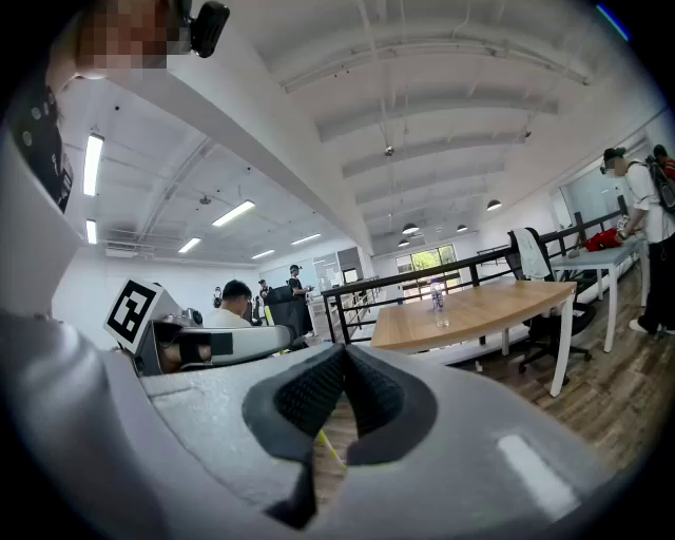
[request] Let me know the depth of the spot at pixel (407,191).
[reply] About 16.2 feet
[request] At what distance from the camera does the spot at pixel (233,232) appear?
[reply] About 17.0 feet
[request] Please report the distance between the lens and the spot at pixel (303,240).
[reply] About 21.1 feet
[request] Depth reading at the spot at pixel (363,170)?
[reply] About 12.4 feet
